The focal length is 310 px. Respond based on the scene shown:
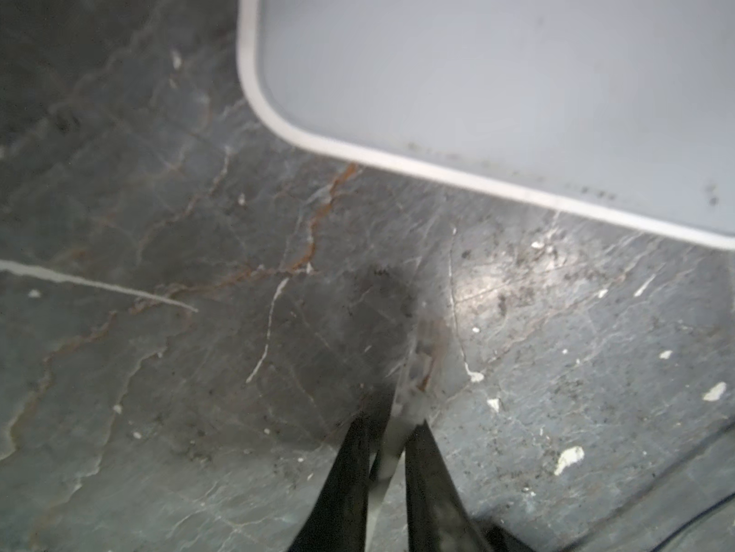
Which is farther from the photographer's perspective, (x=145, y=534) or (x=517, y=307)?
(x=145, y=534)

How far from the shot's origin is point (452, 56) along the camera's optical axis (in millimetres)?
44

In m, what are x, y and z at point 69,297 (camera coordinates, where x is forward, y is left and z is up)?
(0.082, 0.074, -0.005)

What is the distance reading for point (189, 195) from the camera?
73 mm

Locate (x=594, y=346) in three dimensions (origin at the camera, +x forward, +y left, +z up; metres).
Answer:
(0.090, -0.069, -0.020)

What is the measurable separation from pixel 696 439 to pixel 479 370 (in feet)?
0.291

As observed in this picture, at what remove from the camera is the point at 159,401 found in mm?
93

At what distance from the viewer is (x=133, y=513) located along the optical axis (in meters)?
0.109

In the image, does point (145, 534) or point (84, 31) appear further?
point (145, 534)

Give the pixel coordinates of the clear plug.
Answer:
[417,377]

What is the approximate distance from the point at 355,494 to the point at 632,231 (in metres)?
0.092

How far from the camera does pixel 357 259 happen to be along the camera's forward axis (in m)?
0.079

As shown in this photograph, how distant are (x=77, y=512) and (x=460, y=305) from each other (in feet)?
0.444

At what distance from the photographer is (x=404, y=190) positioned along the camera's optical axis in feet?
0.240

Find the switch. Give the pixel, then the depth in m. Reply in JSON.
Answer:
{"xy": [519, 95], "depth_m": 0.046}

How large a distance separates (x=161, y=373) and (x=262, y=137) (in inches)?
2.62

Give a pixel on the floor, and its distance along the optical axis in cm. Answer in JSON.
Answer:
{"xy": [510, 286], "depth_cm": 8.2}

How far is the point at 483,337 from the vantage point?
0.088 metres

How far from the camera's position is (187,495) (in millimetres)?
106

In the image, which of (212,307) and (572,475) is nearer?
(212,307)
